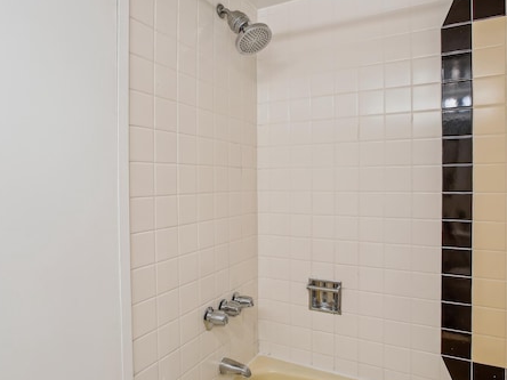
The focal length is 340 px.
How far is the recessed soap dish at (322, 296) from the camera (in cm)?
155.7
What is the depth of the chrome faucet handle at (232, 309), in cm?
139.0
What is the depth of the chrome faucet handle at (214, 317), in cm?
131.3
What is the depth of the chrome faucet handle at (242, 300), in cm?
144.0
